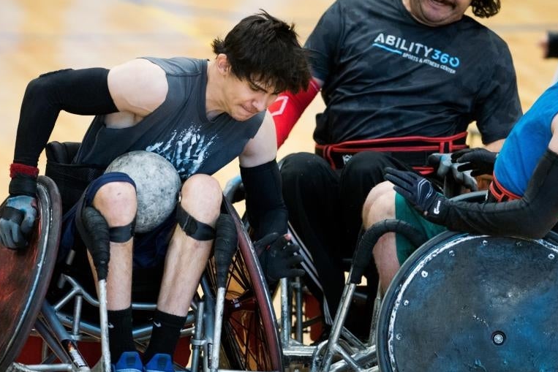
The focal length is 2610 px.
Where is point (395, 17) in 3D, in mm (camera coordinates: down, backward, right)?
(-583, -9015, 401)

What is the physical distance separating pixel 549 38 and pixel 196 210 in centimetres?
580

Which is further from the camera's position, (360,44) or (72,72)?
(360,44)

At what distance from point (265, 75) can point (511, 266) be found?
0.82 m

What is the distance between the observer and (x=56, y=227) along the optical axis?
6.72 m

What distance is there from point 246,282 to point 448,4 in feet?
5.64

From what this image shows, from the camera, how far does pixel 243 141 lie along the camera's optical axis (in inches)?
292

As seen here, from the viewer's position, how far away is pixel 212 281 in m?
7.44

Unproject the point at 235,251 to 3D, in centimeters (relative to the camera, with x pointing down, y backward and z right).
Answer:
(18, -696, -12)

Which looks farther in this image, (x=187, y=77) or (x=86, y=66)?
(x=86, y=66)

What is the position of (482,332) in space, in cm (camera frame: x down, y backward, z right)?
(38, -678, 53)

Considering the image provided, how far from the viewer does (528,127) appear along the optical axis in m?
6.84

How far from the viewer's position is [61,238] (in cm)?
718

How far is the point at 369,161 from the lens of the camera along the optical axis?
8.15 meters

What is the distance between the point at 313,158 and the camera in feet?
27.5

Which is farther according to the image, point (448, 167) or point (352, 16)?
point (352, 16)

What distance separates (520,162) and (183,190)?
2.98 ft

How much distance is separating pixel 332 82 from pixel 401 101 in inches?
14.3

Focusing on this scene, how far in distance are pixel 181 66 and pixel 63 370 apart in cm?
90

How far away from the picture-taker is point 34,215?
695 centimetres

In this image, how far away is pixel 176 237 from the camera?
7014 millimetres

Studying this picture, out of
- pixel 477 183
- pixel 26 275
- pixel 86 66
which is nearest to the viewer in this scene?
pixel 26 275

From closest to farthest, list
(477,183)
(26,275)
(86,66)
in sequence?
(26,275) < (477,183) < (86,66)
